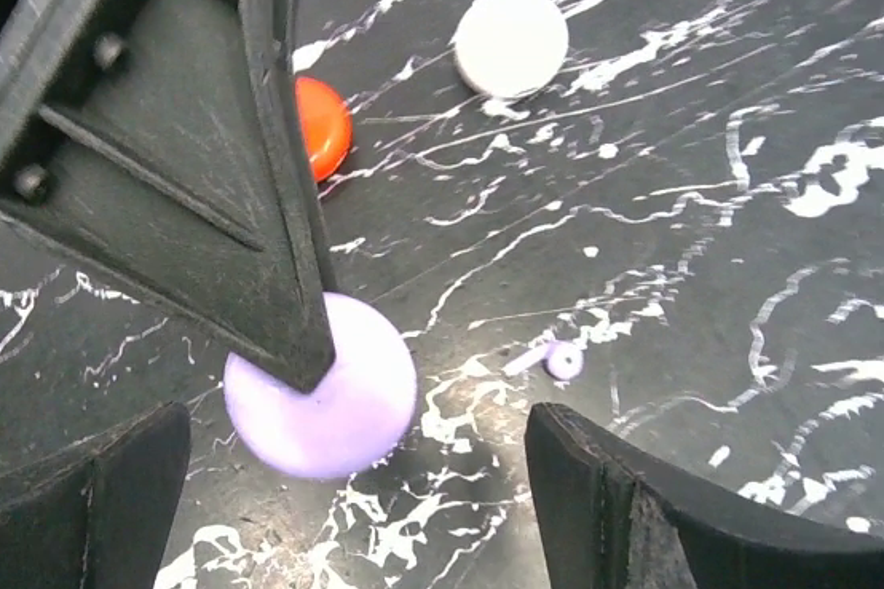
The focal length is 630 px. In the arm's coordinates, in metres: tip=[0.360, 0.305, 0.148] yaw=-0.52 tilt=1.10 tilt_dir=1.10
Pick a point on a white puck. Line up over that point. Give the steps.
White puck: at (513, 32)
Going straight down, the gripper lands at: (362, 417)
Error right in the image ~ 0.057 m
Error up in the image ~ 0.180 m
Image right, in the arm's axes = (cos(yaw), sin(yaw)) = (cos(-0.52), sin(-0.52)) = (0.868, -0.497)
Image up, in the arm's axes = (-sin(yaw), cos(yaw)) = (0.497, 0.868)
Move = error right * image right + error up * image up = 0.057 * (0.868, -0.497) + 0.180 * (0.497, 0.868) = (0.139, 0.128) m
Target = tip + move = (0.360, 0.305) + (0.139, 0.128) = (0.499, 0.433) m
Length of the move = sqrt(0.139**2 + 0.128**2) = 0.189 m
Lined up to begin with (within 0.02 m)? 0.189 >= 0.02, so no
